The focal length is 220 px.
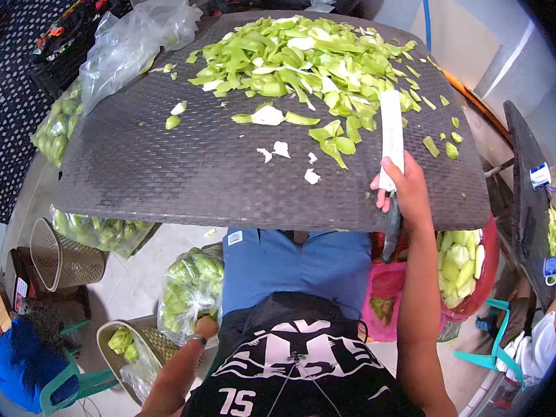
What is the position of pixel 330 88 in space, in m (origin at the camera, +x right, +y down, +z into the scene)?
(0.114, -0.250, 0.389)

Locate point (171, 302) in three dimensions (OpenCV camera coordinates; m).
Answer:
(-0.318, 0.289, 0.550)

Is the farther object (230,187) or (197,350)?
(197,350)

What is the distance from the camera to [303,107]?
0.400 metres

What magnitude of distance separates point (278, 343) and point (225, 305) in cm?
23.7

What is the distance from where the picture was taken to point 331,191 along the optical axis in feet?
1.165

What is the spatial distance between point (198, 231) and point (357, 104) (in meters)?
0.912

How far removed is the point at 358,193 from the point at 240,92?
0.314 metres

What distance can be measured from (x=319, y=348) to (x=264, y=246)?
0.282 meters

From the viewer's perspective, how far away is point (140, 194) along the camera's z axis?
1.148ft

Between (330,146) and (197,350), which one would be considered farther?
(197,350)

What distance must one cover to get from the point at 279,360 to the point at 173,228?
92.4 centimetres

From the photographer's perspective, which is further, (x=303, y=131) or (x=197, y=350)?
(x=197, y=350)

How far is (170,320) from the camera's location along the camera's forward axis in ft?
1.776

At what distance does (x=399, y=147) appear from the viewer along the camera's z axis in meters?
0.310

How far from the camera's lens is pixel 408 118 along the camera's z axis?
39.1 centimetres

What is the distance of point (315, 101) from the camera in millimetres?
403

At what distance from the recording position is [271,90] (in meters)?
0.387

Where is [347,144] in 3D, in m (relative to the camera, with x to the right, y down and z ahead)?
(0.130, -0.118, 0.374)

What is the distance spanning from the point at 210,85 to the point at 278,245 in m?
0.409

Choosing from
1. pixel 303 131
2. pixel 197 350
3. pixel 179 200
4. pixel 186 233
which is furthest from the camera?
pixel 186 233

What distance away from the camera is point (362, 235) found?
0.562 m

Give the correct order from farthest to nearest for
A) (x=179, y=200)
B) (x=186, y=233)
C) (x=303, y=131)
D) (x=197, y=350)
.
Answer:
(x=186, y=233) → (x=197, y=350) → (x=303, y=131) → (x=179, y=200)
